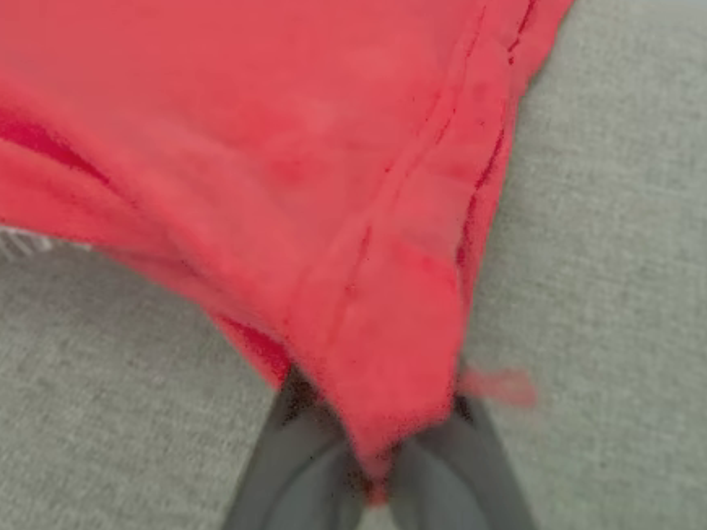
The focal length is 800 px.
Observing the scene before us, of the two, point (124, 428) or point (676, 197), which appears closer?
point (124, 428)

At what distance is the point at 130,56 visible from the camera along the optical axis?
19.1 cm

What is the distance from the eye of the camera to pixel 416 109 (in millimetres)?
189

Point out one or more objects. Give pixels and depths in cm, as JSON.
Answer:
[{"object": "hem", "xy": [451, 152], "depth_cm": 18.1}]

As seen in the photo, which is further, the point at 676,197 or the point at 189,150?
the point at 676,197

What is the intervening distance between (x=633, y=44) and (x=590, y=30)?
0.014m

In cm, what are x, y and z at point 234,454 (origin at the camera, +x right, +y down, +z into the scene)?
(-2.3, 3.6, 15.5)

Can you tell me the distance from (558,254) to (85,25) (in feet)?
0.421

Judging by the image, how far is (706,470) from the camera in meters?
0.160

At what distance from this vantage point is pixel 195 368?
16.4 cm

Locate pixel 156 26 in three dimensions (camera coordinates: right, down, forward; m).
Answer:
(-0.049, -0.060, 0.200)

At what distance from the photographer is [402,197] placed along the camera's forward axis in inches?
6.31

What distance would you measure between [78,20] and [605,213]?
13.9 centimetres

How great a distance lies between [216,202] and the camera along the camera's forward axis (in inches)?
5.95

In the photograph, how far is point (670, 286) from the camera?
186 millimetres

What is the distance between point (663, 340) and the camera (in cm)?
17.7

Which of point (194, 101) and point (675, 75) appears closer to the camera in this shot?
point (194, 101)

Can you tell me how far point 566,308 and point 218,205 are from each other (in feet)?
0.268
